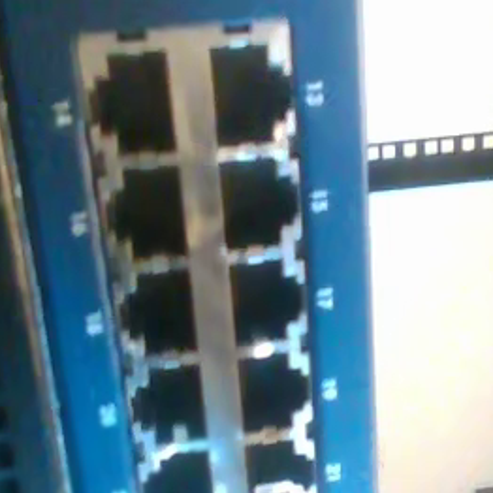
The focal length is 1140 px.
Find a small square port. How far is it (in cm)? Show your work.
Pixel: (130, 104)
Opposite edges: (127, 55), (136, 151)
Size in pixels = √((136 − 127)² + (151 − 55)²) = 96 px
True size ≈ 1.2 cm
Distance from the camera = focal length × true size ÷ size in pixels = 1140 × 1.2 ÷ 96 = 14.2 cm
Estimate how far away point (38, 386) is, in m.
0.15
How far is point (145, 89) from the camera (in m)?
0.14
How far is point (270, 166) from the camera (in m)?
0.15
